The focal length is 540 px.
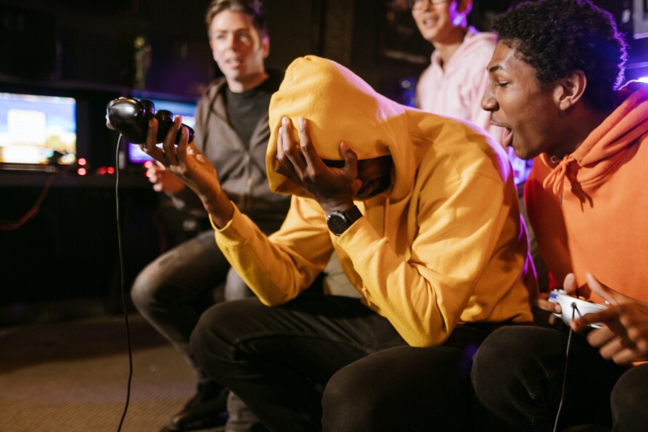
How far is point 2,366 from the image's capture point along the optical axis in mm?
2695

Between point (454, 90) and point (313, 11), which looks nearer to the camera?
point (454, 90)

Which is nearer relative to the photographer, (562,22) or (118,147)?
(562,22)

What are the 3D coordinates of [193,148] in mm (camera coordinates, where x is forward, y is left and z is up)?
(1407, 330, 172)

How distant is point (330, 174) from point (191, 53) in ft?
10.1

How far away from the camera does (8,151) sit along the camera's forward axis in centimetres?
323

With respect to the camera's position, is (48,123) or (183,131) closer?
(183,131)

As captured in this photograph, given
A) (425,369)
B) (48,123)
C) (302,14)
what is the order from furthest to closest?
(302,14), (48,123), (425,369)

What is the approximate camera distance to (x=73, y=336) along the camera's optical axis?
10.7ft

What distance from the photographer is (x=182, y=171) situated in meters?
1.32

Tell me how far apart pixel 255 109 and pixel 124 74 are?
2.00m

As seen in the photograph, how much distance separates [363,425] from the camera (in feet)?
3.23

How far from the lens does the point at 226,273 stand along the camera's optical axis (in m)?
1.98

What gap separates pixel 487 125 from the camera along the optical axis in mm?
1957

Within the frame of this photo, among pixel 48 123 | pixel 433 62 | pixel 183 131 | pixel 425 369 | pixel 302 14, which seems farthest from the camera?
pixel 302 14

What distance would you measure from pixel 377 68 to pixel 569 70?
421cm

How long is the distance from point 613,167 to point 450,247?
14.1 inches

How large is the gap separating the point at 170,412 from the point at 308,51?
3.11 metres

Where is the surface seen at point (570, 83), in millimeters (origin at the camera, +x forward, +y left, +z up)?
(1086, -512, 274)

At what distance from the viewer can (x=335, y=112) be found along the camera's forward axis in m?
1.12

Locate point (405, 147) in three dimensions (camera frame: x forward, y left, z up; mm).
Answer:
(1173, -178, 151)

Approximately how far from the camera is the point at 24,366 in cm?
269

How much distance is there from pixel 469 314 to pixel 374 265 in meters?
0.27
